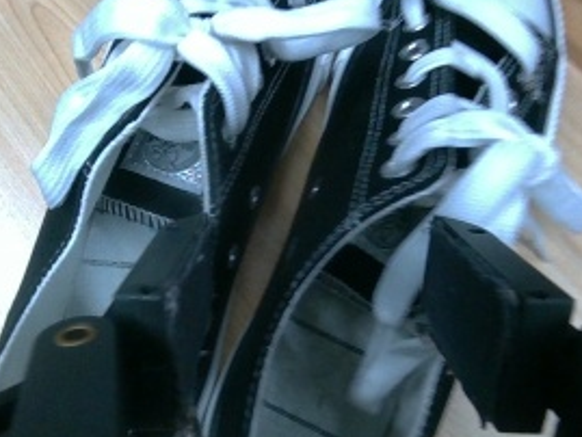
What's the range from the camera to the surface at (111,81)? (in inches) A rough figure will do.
about 5 inches

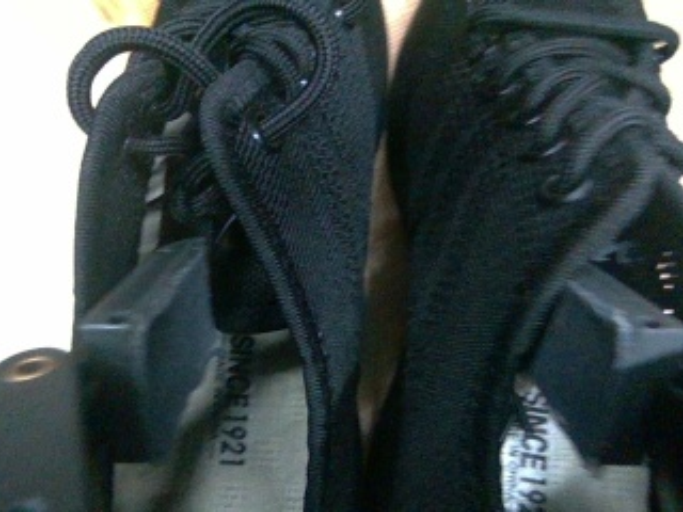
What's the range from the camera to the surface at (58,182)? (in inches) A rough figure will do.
about 8 inches

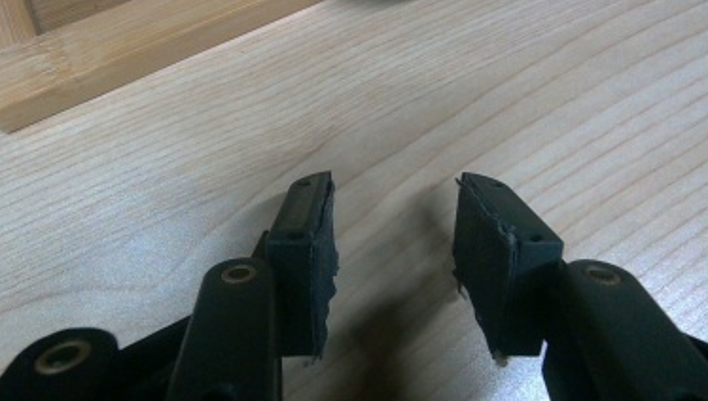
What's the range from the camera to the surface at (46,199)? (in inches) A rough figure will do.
about 5 inches

